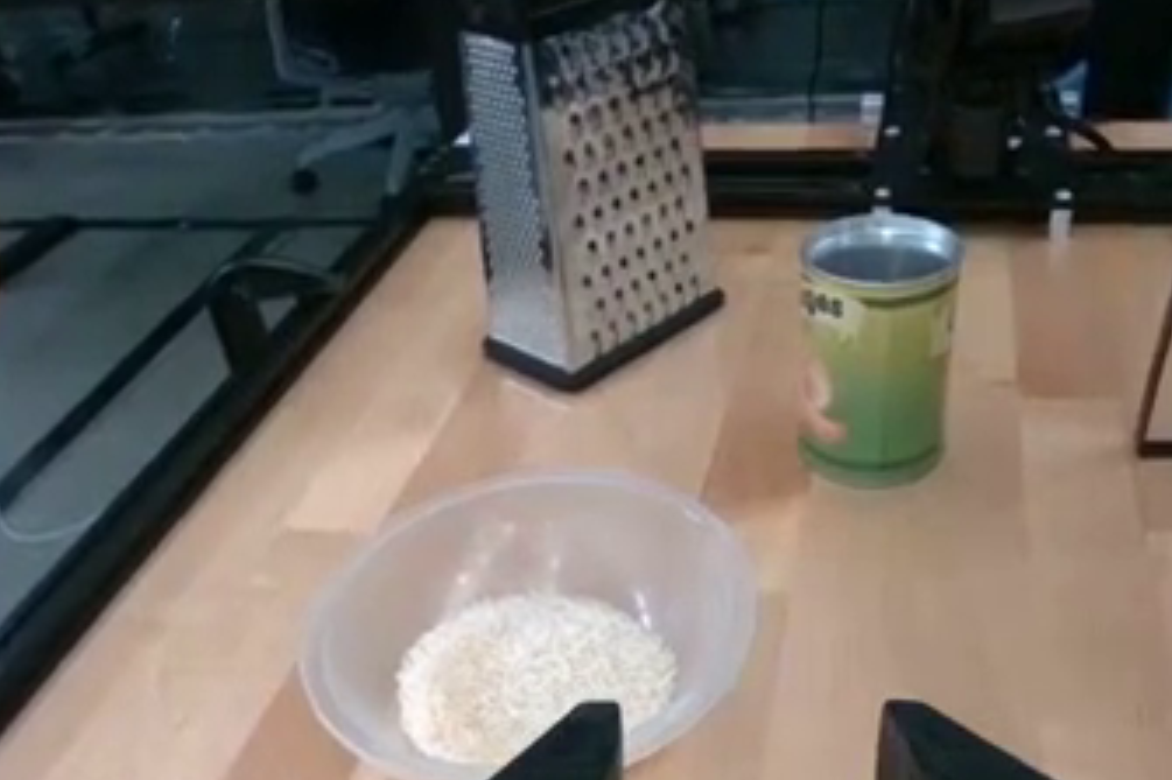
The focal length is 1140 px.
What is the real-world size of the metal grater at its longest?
173 millimeters

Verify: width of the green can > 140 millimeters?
No

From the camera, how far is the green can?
482 millimeters

